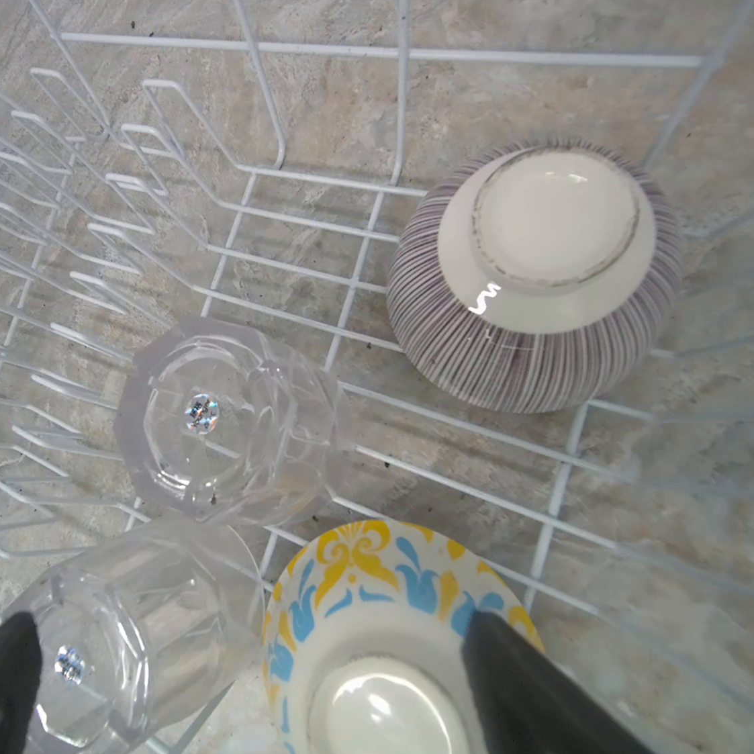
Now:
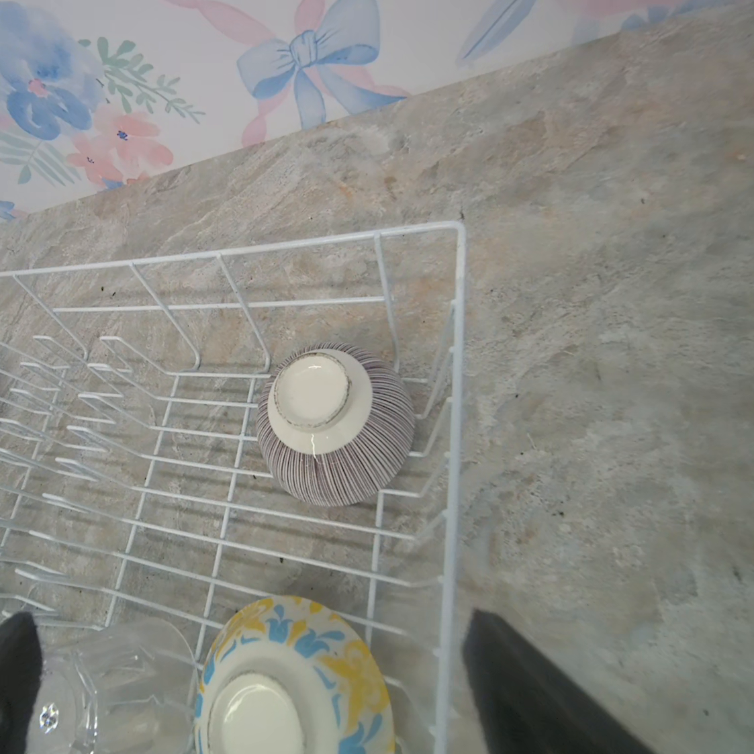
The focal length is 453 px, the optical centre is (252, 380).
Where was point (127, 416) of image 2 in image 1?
[177, 223]
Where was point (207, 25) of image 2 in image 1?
out of view
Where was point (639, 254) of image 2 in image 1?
out of view
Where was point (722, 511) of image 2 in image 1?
out of view
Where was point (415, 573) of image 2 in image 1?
[598, 519]
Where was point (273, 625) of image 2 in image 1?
[410, 578]
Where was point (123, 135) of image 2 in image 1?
out of view
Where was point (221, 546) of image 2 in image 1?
[300, 428]
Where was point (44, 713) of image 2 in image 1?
[62, 659]
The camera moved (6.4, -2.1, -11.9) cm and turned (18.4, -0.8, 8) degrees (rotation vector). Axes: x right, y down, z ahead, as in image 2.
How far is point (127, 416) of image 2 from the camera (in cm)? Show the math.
Match in image 1: (177, 223)
Lens distortion: small, but non-square pixels can throw off triangulation
Depth ≈ 44.3 cm
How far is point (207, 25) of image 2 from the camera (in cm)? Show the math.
Match in image 1: out of view, so can't triangulate
Depth ≈ 43.9 cm
